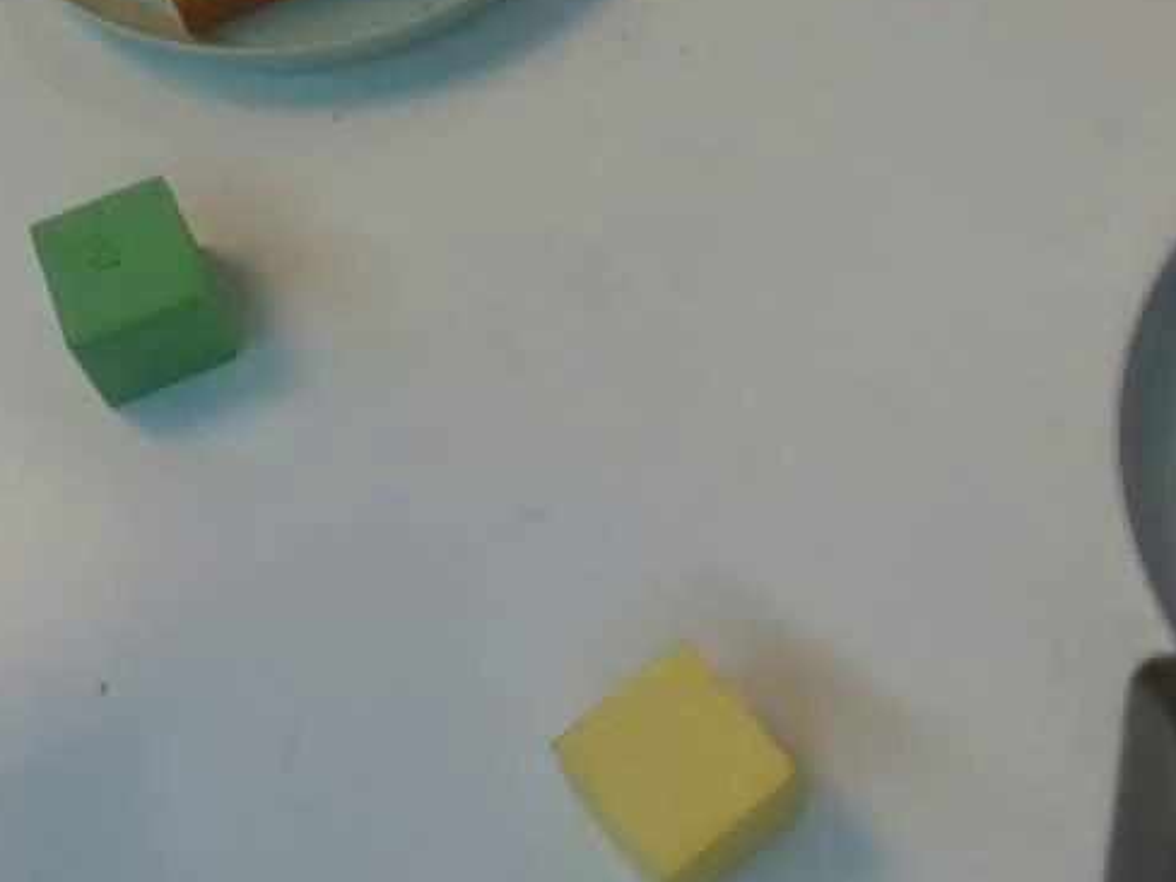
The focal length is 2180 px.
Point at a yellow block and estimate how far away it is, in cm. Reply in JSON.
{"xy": [675, 767], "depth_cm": 42.8}
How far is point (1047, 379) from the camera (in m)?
0.492
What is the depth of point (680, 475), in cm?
49.5
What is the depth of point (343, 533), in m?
0.502
